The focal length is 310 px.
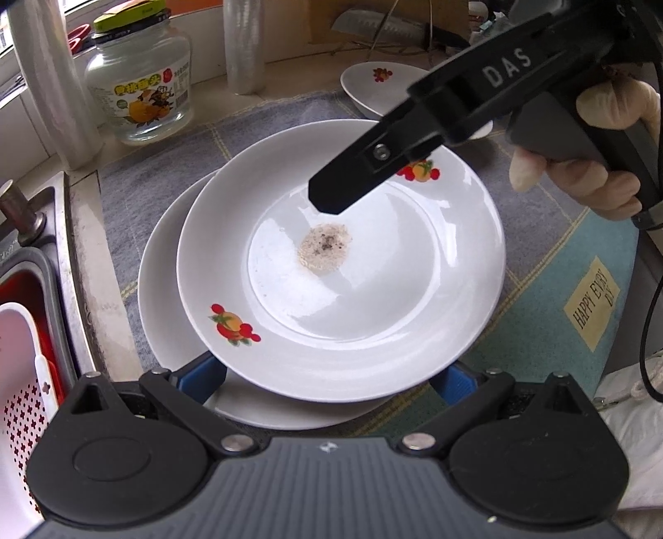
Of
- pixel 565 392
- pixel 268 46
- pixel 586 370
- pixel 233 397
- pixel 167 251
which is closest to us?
pixel 565 392

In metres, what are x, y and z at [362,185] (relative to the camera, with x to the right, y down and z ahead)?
(0.012, -0.033, 0.107)

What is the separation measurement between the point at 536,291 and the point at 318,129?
0.214 m

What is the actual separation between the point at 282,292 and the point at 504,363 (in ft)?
0.518

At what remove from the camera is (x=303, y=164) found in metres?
0.190

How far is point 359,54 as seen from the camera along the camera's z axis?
1.334 ft

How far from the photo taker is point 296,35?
0.347 metres

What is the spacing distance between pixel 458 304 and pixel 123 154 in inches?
12.75

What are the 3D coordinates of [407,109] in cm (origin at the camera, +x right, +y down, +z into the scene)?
(2.5, -5.2, 8.3)

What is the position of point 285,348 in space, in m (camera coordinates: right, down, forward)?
(-0.021, 0.034, 0.146)

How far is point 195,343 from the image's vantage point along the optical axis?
0.479 feet

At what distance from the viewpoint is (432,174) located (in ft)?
0.553

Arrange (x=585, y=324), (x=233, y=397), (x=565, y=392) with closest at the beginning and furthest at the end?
(x=565, y=392), (x=233, y=397), (x=585, y=324)

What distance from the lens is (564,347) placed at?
19.5 centimetres

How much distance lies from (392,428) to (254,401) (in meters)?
0.080

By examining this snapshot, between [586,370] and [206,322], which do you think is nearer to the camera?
[206,322]

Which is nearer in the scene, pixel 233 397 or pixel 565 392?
pixel 565 392

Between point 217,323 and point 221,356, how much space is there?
0.081 feet

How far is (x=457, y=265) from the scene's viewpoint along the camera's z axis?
153mm

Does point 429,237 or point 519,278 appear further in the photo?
point 519,278

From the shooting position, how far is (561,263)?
0.237m

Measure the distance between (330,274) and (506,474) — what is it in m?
0.141

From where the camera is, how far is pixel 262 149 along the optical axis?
0.177 m
